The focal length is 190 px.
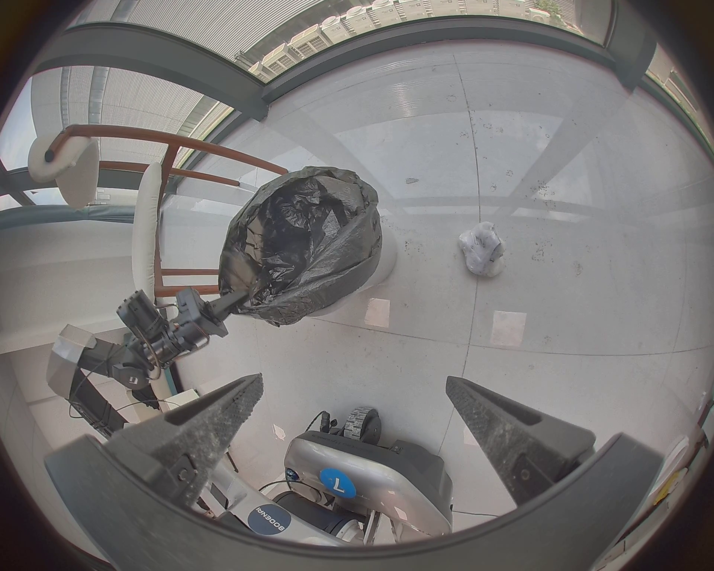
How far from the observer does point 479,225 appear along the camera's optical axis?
0.332 m

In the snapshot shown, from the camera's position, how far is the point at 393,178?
17.87 inches

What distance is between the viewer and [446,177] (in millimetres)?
397

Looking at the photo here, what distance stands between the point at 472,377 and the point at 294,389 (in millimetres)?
657

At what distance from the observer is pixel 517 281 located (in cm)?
35.2

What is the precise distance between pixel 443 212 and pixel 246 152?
3.005 ft

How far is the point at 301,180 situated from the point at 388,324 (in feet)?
1.296

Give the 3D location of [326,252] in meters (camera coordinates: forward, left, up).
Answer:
(0.251, 0.040, 0.045)

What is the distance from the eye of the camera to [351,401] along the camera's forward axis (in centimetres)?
58.6

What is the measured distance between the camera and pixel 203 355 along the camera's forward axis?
3.893 ft

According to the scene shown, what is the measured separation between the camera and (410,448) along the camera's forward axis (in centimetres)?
41.9

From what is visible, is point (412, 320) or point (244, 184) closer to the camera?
point (412, 320)

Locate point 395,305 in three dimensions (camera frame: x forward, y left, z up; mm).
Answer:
(491, -99, -49)

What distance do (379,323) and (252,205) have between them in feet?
1.340

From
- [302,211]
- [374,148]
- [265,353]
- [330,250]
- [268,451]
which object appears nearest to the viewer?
[330,250]

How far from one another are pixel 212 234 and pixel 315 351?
0.874 m

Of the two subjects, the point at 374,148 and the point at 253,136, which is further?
the point at 253,136

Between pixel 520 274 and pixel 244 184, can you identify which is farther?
pixel 244 184

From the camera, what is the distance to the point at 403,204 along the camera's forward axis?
452 millimetres

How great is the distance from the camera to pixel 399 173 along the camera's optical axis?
44.5cm

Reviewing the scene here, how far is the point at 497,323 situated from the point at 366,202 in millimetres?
394

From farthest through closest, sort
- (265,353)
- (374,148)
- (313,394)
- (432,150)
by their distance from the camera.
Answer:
1. (265,353)
2. (313,394)
3. (374,148)
4. (432,150)

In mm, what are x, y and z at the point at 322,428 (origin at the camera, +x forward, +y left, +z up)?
(504, 106, -438)
